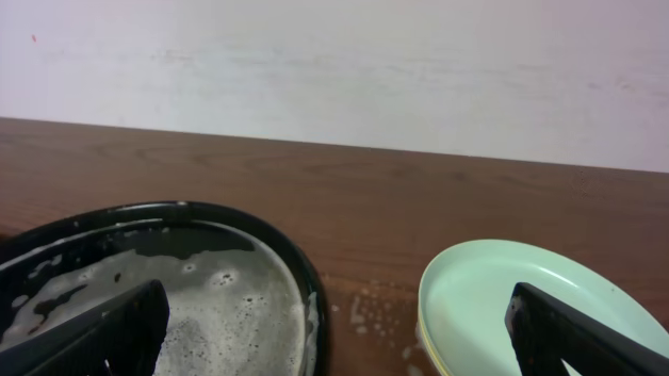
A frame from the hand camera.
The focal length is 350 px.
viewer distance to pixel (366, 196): 47.8cm
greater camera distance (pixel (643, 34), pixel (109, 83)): pixel (109, 83)
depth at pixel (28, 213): 42.5cm
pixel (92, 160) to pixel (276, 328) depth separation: 27.1cm
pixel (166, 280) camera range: 32.7cm
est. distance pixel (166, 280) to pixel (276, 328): 12.3cm
